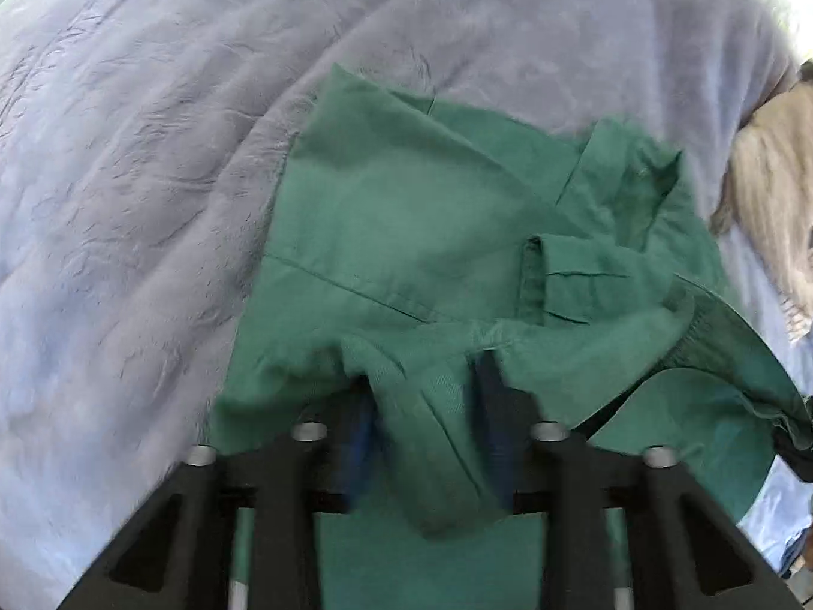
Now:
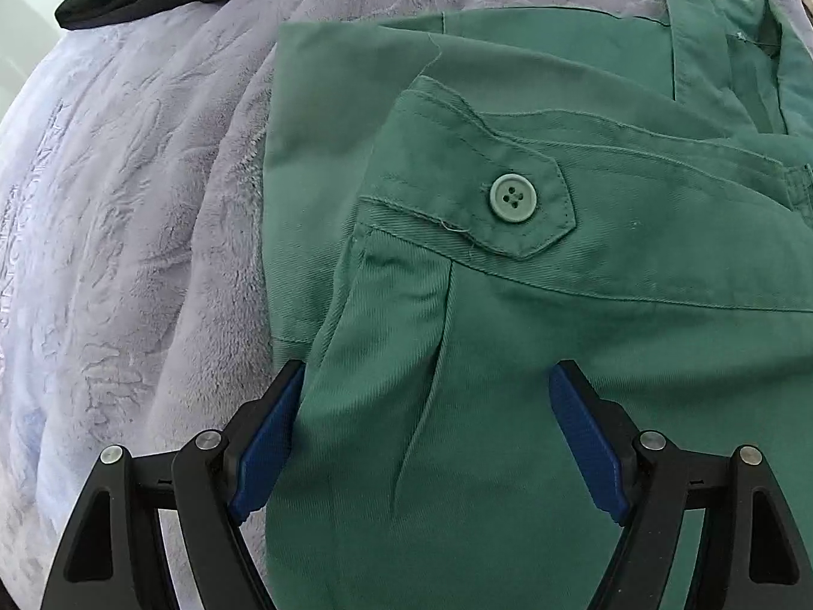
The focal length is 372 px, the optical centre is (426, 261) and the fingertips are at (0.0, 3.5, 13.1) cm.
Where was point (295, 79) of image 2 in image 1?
[331, 109]
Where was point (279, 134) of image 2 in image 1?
[307, 139]
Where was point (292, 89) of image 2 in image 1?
[327, 115]
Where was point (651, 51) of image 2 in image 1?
[558, 165]
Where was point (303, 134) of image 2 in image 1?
[323, 145]
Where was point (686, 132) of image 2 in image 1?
[554, 228]
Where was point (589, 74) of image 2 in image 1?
[504, 172]
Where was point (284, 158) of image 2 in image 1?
[305, 155]
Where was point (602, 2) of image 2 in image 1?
[546, 116]
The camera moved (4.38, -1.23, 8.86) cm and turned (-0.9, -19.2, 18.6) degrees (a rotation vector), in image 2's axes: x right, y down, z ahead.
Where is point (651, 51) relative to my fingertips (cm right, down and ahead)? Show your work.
In image 1: (558, 165)
Lens distortion: too large to triangulate
Estimated depth ≈ 16.0 cm
Right of the camera ≈ 13.0 cm
Down from the camera ≈ -12.1 cm
Offset = (right, down, depth) − fingertips = (13.0, -12.1, 16.0) − (0.0, 3.5, 13.1) = (13.0, -15.6, 2.9) cm
Is that point where the fingertips would close? no
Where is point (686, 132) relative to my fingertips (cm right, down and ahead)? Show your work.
In image 1: (554, 228)
Lens distortion: too large to triangulate
Estimated depth ≈ 14.0 cm
Right of the camera ≈ 12.6 cm
Down from the camera ≈ -6.3 cm
Offset = (right, down, depth) − fingertips = (12.6, -6.3, 14.0) − (0.0, 3.5, 13.1) = (12.6, -9.8, 0.9) cm
Is that point where the fingertips would close? no
